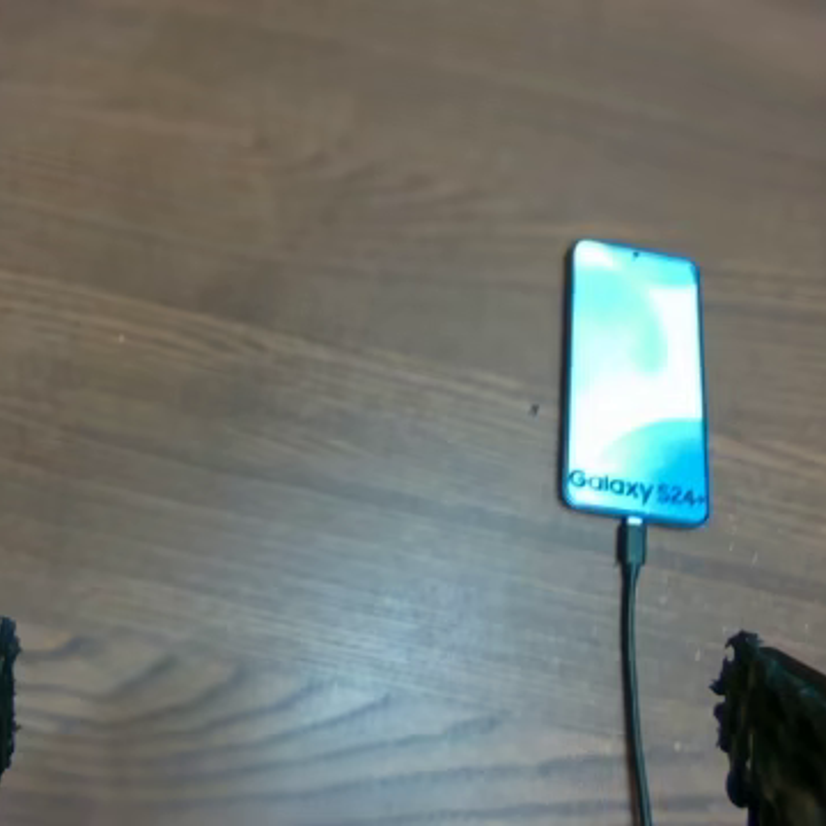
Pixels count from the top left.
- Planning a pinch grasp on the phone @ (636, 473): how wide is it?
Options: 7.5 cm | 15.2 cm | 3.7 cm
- 7.5 cm
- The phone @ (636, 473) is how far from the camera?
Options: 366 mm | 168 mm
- 366 mm
